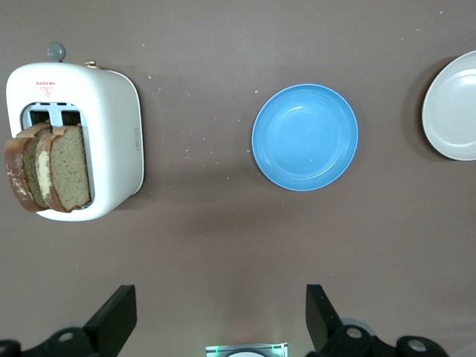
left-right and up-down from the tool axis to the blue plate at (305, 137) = right by 13 cm / up by 11 cm
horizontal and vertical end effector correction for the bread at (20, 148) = left by 25 cm / up by 9 cm
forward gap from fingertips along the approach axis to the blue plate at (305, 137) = 40 cm
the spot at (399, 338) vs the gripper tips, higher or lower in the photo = lower
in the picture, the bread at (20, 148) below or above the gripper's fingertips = above
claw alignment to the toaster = left by 19 cm / up by 16 cm
